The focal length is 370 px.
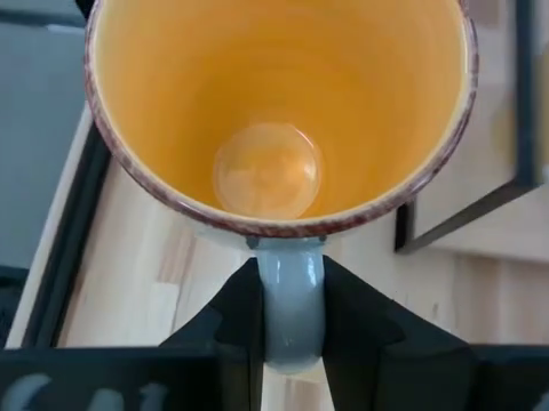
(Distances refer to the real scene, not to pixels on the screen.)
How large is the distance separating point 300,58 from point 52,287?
11.65 inches

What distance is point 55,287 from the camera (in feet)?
1.00

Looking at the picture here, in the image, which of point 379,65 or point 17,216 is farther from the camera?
point 17,216

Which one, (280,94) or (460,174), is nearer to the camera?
(280,94)

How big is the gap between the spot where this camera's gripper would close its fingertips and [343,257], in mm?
214

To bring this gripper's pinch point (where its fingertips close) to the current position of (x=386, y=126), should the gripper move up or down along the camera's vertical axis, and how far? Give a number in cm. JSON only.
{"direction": "up", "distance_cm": 4.2}

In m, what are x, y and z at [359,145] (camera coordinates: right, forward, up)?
(0.026, 0.118, 0.019)

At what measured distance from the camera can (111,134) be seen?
0.07 meters

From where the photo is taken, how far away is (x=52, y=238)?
313 millimetres

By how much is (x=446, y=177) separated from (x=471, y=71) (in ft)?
0.74

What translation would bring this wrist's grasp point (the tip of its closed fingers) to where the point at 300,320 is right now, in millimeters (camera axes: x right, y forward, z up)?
(2, -22, -7)

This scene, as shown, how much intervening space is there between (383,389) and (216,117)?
97 millimetres

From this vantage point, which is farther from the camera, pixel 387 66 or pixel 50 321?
pixel 50 321

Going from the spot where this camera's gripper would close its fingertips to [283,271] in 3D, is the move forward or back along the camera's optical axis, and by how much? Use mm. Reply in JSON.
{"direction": "back", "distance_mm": 21}

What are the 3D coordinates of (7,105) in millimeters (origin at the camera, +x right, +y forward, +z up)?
(-953, 1257, 357)

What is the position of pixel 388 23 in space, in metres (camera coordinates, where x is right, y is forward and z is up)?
(0.028, 0.094, 0.045)

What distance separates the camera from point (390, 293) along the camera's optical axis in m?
0.31

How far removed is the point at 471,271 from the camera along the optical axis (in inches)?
12.28

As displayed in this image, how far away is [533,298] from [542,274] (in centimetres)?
2.2

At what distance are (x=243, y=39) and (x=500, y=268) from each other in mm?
298

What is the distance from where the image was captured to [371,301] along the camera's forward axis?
0.08m

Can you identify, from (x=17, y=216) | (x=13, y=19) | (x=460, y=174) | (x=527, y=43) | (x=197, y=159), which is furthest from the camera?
(x=13, y=19)

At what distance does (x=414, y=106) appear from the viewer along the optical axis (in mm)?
93

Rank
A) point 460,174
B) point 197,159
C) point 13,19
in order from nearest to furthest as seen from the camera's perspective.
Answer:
point 197,159, point 460,174, point 13,19

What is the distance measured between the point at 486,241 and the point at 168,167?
249 millimetres

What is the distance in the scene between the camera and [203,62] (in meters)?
0.11

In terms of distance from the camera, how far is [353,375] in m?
0.07
